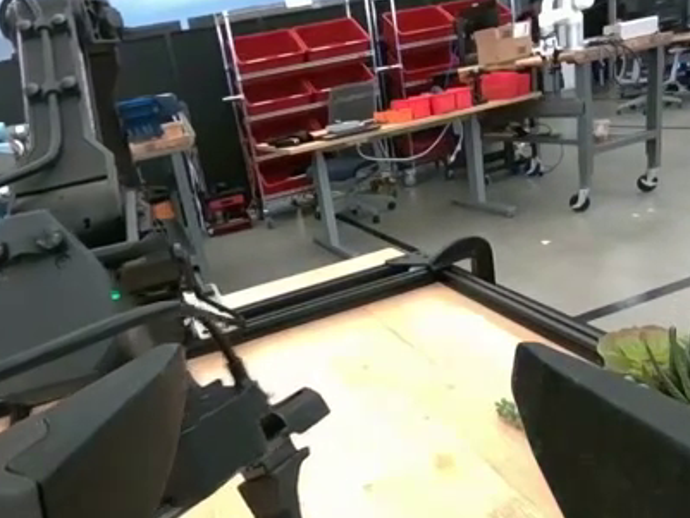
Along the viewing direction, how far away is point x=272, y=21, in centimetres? 417 cm
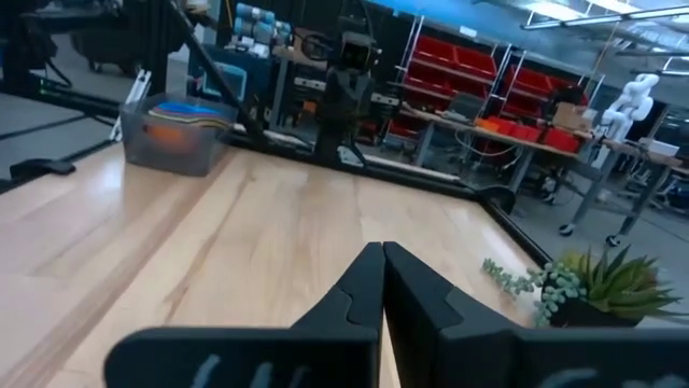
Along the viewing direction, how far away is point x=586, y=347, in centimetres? 3 cm
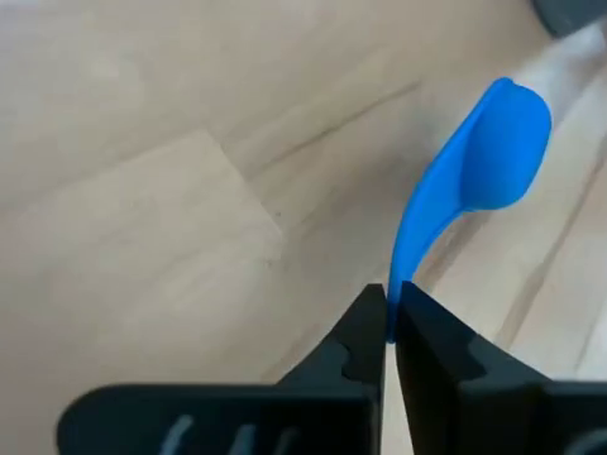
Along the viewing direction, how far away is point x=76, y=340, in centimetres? 10 cm
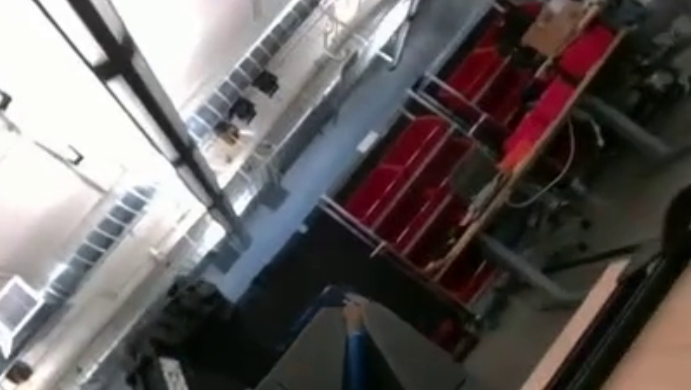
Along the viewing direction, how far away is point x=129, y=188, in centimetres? 395 cm
